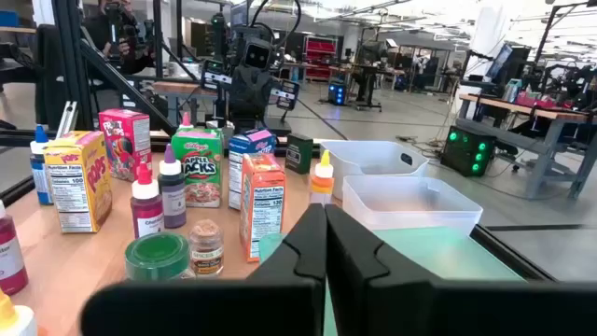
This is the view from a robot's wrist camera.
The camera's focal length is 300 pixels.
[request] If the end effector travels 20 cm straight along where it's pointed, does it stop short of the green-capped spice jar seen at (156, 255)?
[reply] No.
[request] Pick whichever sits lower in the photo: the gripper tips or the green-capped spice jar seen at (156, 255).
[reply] The green-capped spice jar seen at (156, 255).
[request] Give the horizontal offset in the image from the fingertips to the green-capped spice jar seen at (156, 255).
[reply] Left 0.112 m.
